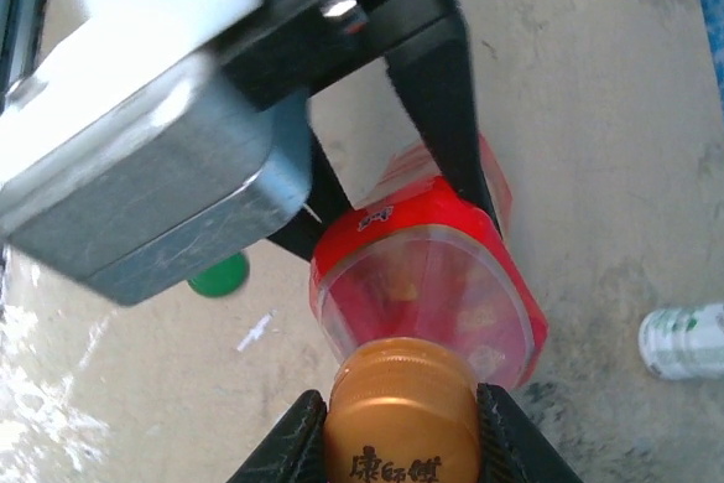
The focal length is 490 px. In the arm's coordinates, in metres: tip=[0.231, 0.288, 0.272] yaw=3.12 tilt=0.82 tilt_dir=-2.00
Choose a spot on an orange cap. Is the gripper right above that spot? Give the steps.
Orange cap: at (402, 455)
Going straight down, the gripper lands at: (403, 412)
Offset right in the picture ~ -0.006 m
Offset up in the picture ~ -0.006 m
Picture right, in the arm's axes = (cos(yaw), sin(yaw)) = (cos(3.12), sin(3.12)) = (-1.000, 0.022)
Picture up, in the arm's axes = (-sin(yaw), cos(yaw)) = (-0.022, -1.000)
Move = offset right * picture right + offset up * picture up = -0.006 * (-1.000, 0.022) + (-0.006) * (-0.022, -1.000) = (0.006, 0.006) m
Target = tip + move = (0.231, 0.288) + (0.006, 0.006) = (0.237, 0.294) m
Distance to move = sqrt(0.006**2 + 0.006**2) = 0.008 m
Lined up (within 0.02 m)? 0.008 < 0.02, so yes
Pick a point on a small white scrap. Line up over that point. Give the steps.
Small white scrap: at (260, 330)
Going straight down, the gripper lands at: (403, 412)
Offset right in the picture ~ 0.001 m
Offset up in the picture ~ 0.036 m
Picture right, in the arm's axes = (cos(yaw), sin(yaw)) = (cos(3.12), sin(3.12)) = (-1.000, 0.022)
Picture up, in the arm's axes = (-sin(yaw), cos(yaw)) = (-0.022, -1.000)
Move = offset right * picture right + offset up * picture up = 0.001 * (-1.000, 0.022) + 0.036 * (-0.022, -1.000) = (-0.002, -0.036) m
Target = tip + move = (0.231, 0.288) + (-0.002, -0.036) = (0.229, 0.252) m
Distance to move = sqrt((-0.002)**2 + (-0.036)**2) = 0.036 m
Lined up before moving (within 0.02 m)? 0.036 >= 0.02, so no
